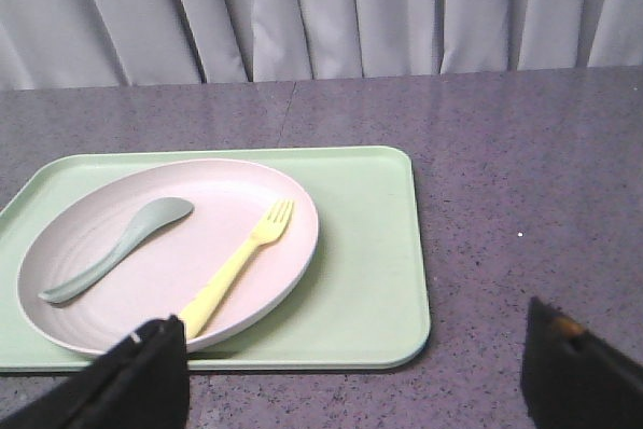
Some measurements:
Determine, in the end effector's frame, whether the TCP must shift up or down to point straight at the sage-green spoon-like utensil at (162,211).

down

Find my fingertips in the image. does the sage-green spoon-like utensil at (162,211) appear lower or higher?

higher

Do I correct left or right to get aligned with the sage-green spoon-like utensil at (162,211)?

left

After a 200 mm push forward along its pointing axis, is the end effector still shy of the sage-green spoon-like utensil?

yes

